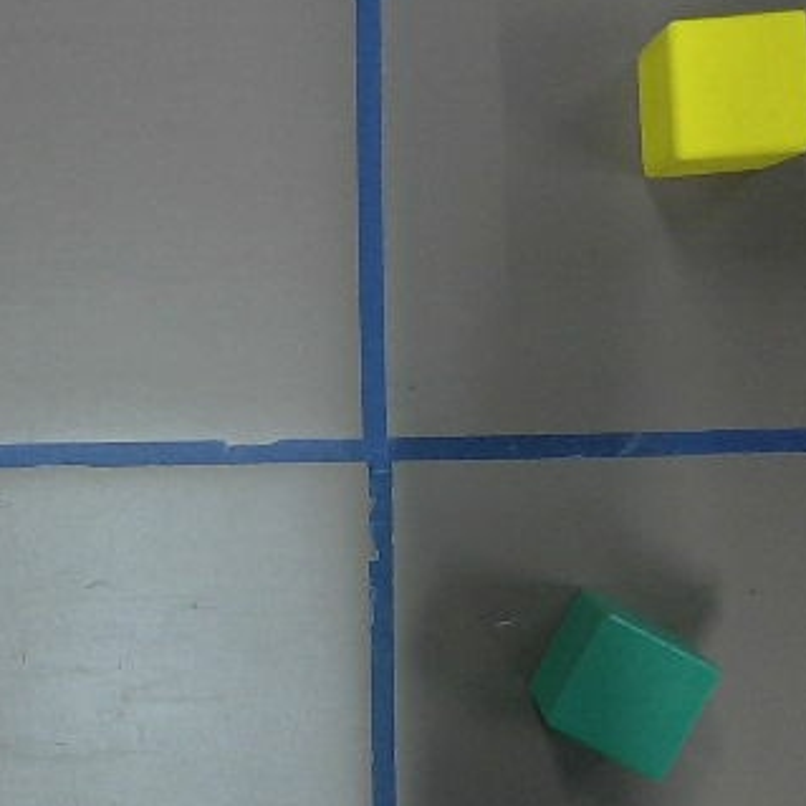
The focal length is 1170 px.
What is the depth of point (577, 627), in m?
0.455
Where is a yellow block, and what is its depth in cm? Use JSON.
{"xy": [728, 104], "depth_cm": 41.5}
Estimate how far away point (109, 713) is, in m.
0.491
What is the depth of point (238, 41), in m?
0.464
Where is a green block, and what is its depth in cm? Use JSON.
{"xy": [620, 685], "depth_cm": 43.3}
